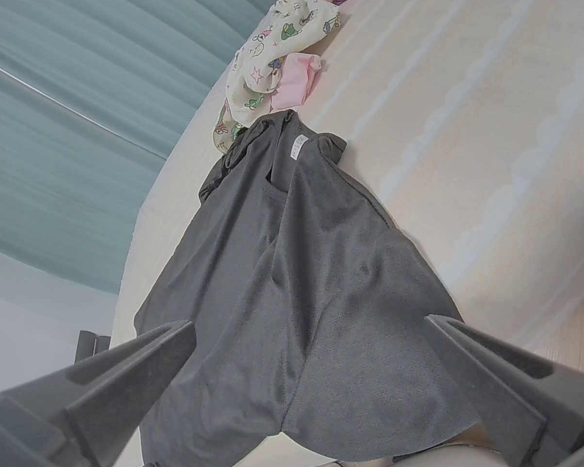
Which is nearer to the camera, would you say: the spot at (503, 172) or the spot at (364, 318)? spot at (503, 172)
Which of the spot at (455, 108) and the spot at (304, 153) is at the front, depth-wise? spot at (455, 108)
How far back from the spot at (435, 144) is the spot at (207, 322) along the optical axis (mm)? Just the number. 149
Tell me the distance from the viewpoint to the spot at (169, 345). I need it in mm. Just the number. 79
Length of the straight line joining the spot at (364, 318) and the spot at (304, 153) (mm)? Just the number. 145
